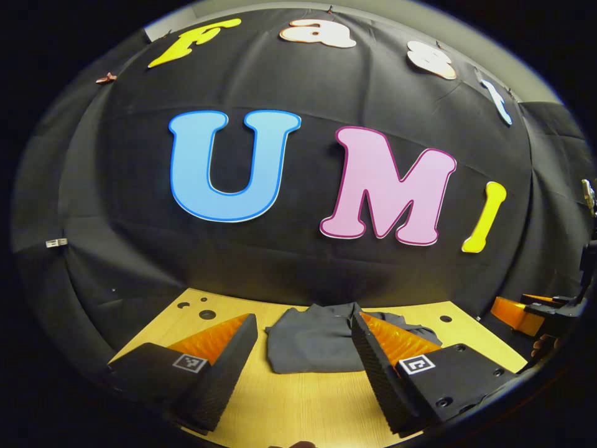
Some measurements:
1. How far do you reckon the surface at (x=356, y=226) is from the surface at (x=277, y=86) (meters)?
Straight line: 0.455 m.
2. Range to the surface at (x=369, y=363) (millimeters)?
I'd say 82 mm.
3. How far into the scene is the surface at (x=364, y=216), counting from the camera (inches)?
It's 18.5 in away.
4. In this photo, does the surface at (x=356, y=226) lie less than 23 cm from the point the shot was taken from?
No
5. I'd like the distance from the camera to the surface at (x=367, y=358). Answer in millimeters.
Approximately 86 mm.
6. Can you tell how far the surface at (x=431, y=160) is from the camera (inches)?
It's 16.5 in away.
